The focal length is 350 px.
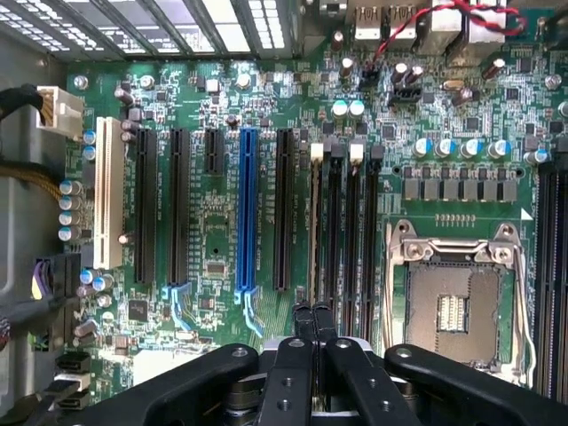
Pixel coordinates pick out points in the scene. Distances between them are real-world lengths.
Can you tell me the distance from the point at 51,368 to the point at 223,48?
21.5 cm

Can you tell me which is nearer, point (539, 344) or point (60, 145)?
point (539, 344)

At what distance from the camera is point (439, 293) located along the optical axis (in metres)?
0.19

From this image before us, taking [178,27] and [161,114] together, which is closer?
[178,27]

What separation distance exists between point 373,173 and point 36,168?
18.6 centimetres

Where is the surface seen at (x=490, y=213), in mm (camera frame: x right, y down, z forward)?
(115, -2, 192)

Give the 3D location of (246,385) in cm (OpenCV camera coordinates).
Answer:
(-1.0, 4.7, 9.8)

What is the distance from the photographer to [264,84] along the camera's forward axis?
7.97 inches

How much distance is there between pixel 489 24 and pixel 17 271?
273 millimetres

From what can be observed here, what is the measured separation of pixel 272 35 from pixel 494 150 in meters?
0.13

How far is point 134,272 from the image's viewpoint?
7.93 inches

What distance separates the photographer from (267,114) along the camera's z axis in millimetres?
202

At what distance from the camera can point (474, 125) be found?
19.2 cm

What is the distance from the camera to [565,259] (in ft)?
0.61

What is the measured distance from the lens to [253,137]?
0.637 feet

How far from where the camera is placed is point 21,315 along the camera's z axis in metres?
0.15

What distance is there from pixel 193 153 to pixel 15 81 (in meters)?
0.10

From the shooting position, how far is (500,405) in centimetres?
7.8

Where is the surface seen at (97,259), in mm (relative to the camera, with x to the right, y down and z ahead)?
(-105, 24, 195)

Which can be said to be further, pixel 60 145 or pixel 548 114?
pixel 60 145

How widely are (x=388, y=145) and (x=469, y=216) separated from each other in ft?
0.20
